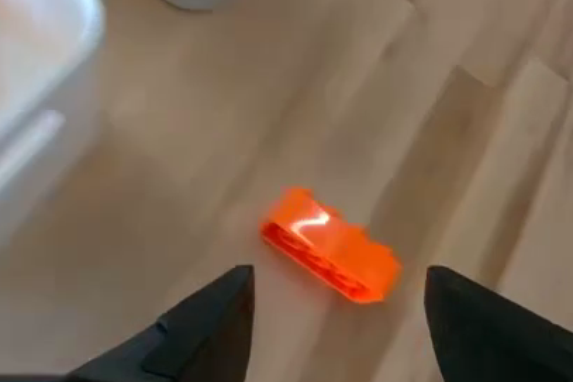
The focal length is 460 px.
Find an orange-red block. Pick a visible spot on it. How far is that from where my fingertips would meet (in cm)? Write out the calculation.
Where the fingertips would meet: pixel (348, 290), depth ≈ 11.0 cm
Orange-red block: pixel (331, 248), depth ≈ 20.7 cm
Ahead = object depth - fingertip depth = 20.7 - 11.0 = 9.7 cm
Right of the fingertips ≈ 0.1 cm
Down from the fingertips ≈ -0.2 cm
Total distance = sqrt(ahead^2 + right^2 + down^2) = sqrt(9.7^2 + 0.1^2 + (-0.2)^2) = 9.7 cm
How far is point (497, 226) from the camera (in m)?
0.27
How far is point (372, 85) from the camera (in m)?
0.27
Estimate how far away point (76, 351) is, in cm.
19.7
